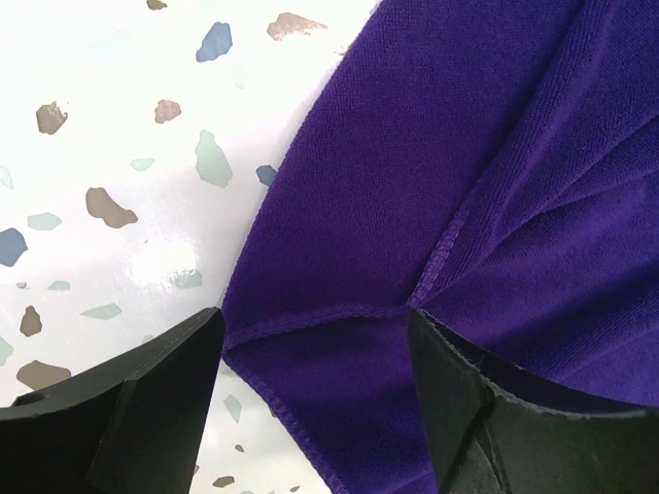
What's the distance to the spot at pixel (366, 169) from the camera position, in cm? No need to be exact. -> Around 16cm.
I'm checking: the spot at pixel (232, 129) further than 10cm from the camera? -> Yep.
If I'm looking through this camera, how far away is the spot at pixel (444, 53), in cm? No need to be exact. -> Looks like 15cm.
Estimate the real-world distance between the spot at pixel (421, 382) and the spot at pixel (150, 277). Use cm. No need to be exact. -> I get 11cm.
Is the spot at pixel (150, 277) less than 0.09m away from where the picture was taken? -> Nope.
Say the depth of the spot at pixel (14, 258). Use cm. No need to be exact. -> 15cm from the camera.
